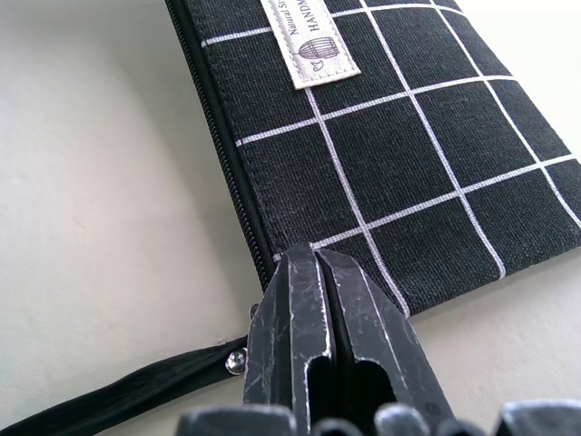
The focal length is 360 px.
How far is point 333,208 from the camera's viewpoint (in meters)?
0.117

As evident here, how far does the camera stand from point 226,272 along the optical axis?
12.4 centimetres

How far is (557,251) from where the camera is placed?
12.4cm

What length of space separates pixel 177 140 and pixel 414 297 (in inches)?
4.15

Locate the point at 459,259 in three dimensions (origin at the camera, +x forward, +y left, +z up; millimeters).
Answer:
(118, -57, -14)

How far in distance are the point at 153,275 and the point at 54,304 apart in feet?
0.105

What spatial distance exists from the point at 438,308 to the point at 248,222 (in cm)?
7.3

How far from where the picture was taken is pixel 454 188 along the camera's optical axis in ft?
0.413

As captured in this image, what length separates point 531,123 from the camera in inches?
5.73

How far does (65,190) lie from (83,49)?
0.237ft

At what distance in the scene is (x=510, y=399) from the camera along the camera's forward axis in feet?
0.382

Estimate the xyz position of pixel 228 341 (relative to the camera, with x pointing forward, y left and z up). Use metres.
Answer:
(0.114, 0.018, -0.039)

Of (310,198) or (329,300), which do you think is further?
(310,198)

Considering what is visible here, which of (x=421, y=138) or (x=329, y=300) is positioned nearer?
(x=329, y=300)

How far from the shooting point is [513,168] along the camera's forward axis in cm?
13.4

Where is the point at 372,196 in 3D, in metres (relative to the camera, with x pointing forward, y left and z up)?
(0.120, -0.029, 0.007)

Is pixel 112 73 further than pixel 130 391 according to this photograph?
Yes

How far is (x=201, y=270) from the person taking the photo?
124 millimetres

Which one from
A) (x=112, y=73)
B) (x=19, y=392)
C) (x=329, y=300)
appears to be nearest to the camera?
(x=329, y=300)

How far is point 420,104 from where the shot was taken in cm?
13.5

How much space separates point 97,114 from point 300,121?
86 mm

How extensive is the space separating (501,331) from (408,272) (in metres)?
0.046

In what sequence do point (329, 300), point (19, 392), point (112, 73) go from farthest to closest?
point (112, 73)
point (19, 392)
point (329, 300)
